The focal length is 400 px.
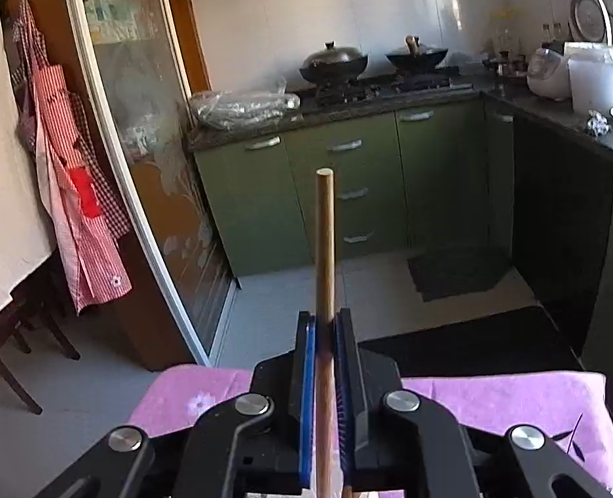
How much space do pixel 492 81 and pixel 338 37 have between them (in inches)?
32.44

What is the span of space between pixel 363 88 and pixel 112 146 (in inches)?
45.32

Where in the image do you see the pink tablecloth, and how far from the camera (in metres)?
(505,399), 0.397 metres

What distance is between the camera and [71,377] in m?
1.652

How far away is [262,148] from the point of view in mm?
1660

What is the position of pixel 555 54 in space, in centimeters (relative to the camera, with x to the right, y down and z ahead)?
(84.5, -65.1, 106.0)

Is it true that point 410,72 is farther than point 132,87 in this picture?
Yes

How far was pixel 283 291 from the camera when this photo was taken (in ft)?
6.419

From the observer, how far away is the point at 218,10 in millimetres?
1825

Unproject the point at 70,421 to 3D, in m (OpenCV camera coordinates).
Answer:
(-1.008, 0.749, 1.396)

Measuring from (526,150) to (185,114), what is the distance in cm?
143.6

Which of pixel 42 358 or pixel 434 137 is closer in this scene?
pixel 434 137

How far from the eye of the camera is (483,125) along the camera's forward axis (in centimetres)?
156.5

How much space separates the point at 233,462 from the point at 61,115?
1265 mm

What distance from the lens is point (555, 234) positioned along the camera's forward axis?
3.776 ft

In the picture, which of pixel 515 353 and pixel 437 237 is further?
pixel 437 237

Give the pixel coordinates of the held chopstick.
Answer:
[325,242]

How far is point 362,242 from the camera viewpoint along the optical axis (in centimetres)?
188.6

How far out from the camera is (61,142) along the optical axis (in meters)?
1.025
